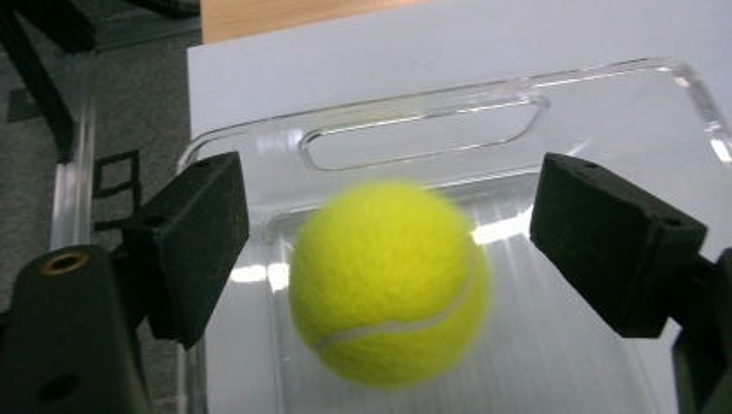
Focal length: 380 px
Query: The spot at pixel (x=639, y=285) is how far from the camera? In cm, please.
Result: It's roughly 7.1 cm from the lens.
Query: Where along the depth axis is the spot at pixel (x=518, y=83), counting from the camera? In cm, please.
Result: Around 11.7 cm.
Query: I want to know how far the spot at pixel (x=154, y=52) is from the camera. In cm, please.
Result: It's 106.6 cm away.
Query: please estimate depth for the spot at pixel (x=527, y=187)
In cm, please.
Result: 18.3 cm.
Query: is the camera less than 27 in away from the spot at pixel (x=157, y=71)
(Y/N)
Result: N
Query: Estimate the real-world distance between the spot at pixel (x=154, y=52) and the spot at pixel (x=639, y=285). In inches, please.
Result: About 50.3 in.
